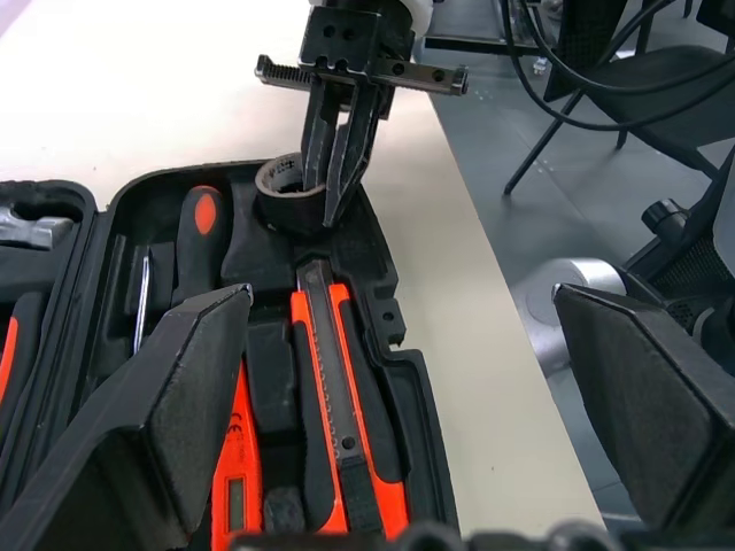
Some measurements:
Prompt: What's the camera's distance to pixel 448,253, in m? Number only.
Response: 0.267

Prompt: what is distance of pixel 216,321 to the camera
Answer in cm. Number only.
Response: 8.2

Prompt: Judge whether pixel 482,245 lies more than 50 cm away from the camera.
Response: no

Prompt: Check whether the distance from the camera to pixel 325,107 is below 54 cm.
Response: yes

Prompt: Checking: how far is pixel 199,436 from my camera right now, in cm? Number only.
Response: 7.3

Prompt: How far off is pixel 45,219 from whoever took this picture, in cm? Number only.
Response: 24.4

